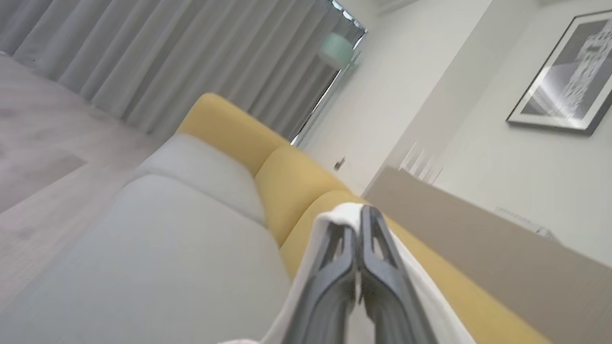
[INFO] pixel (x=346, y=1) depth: 3.46 meters
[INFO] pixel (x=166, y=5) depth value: 3.12 meters
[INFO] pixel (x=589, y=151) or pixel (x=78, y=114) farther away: pixel (x=78, y=114)
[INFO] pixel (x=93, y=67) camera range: 3.09 meters
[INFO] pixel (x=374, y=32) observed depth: 3.35 meters
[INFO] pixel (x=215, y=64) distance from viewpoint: 3.31 meters
